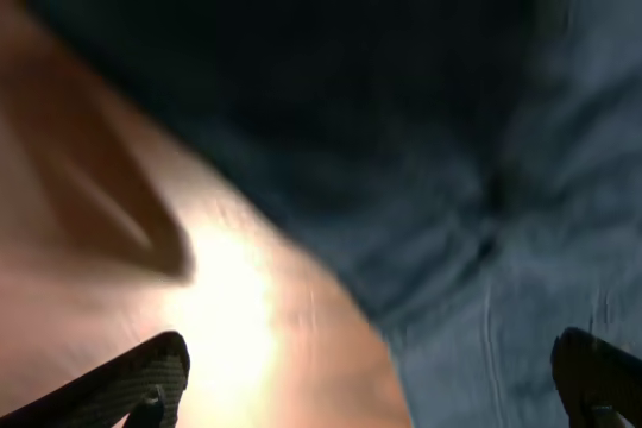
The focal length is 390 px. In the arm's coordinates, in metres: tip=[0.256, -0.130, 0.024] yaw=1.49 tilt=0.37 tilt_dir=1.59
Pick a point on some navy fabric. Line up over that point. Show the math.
Navy fabric: at (559, 178)
Spot straight below the gripper: (328, 275)
Gap right in the picture ≈ 0.090 m
Gap up in the picture ≈ 0.024 m
Picture right, in the arm's axes = (cos(yaw), sin(yaw)) = (cos(1.49), sin(1.49)) = (0.081, 0.997)
Picture up, in the arm's axes = (-sin(yaw), cos(yaw)) = (-0.997, 0.081)
Move = gap right · picture right + gap up · picture up = 0.090 · (0.081, 0.997) + 0.024 · (-0.997, 0.081) = (-0.017, 0.092) m
Goal = tip + move = (0.256, -0.130) + (-0.017, 0.092) = (0.239, -0.038) m
Distance to move = √((-0.017)² + 0.092²) = 0.094 m
Lined up before the move (within 0.02 m)? 0.094 ≥ 0.02, so no
